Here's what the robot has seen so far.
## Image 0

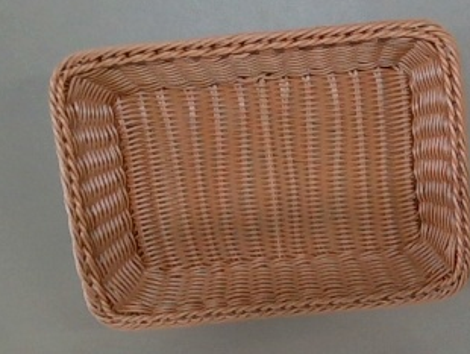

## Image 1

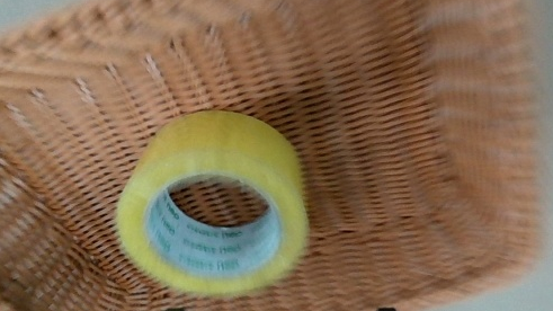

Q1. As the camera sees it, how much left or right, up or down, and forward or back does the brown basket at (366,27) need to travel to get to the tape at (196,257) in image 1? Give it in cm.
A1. left: 10.9 centimetres, down: 14.3 centimetres, forward: 3.3 centimetres

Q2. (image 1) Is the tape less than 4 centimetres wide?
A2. no

